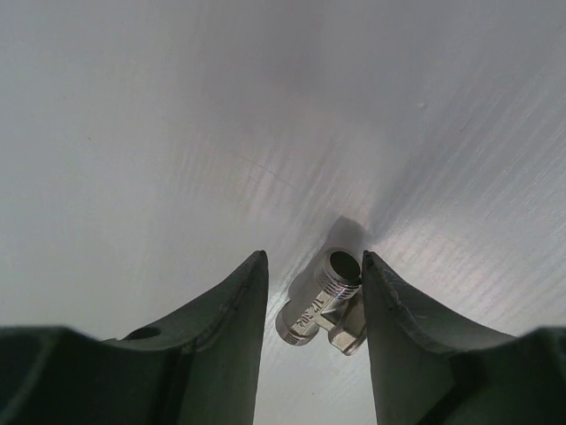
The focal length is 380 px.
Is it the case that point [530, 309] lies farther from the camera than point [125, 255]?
Nope.
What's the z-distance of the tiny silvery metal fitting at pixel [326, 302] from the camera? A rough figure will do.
The estimated depth of the tiny silvery metal fitting at pixel [326, 302] from the camera is 15 cm.
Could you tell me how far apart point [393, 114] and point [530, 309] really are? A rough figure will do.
Point [393, 114] and point [530, 309] sit about 10 cm from each other.
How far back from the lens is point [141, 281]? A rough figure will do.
Relative to the camera, point [141, 281] sits at a depth of 22 cm.
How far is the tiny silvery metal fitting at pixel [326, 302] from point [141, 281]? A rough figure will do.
The tiny silvery metal fitting at pixel [326, 302] and point [141, 281] are 11 cm apart.
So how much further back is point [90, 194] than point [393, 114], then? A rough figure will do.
The additional distance from the camera to point [90, 194], beyond point [393, 114], is 7 cm.
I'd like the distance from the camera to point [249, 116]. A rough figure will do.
Measured from the camera, point [249, 116] is 14 cm away.
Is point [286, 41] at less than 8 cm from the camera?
Nope.
